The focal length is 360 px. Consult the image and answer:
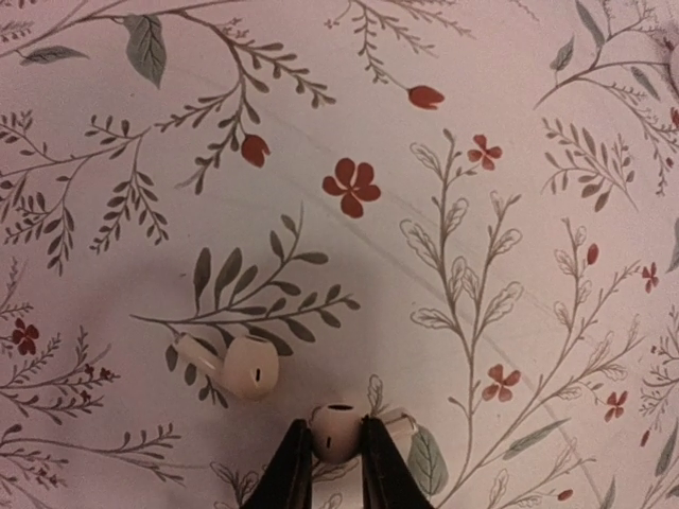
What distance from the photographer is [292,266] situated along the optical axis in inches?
4.04

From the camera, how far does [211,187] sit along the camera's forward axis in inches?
4.03

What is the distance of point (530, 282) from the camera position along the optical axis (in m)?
0.107

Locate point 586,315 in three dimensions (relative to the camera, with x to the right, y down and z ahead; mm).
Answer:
(90, 24, 108)

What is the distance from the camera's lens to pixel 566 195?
0.359 ft

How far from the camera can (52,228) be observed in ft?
0.322

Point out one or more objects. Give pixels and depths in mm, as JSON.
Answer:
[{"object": "counter", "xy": [477, 159], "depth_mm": 108}]

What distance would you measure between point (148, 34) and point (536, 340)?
174 mm

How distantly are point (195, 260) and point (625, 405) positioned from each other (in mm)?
173

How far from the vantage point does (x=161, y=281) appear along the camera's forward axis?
0.100 metres

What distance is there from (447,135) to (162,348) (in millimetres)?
111

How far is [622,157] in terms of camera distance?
113 millimetres

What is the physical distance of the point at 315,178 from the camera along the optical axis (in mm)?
104

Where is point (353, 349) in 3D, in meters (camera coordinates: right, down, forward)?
(0.005, 0.029, 0.102)

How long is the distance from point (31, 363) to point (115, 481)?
0.172ft
